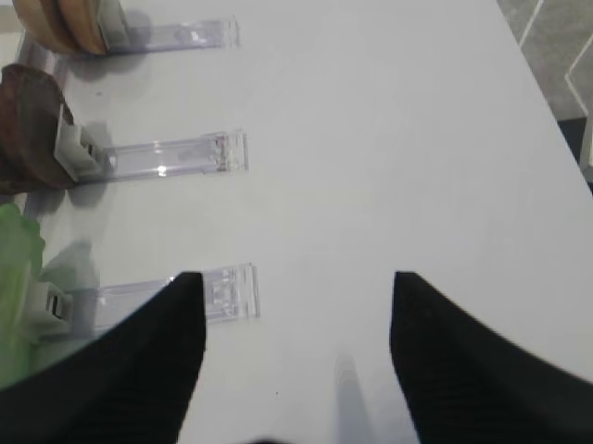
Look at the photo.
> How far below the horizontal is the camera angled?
62°
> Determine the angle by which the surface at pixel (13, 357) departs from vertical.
3°
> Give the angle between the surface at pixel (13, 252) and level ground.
70°
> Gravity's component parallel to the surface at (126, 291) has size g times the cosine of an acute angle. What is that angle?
90°
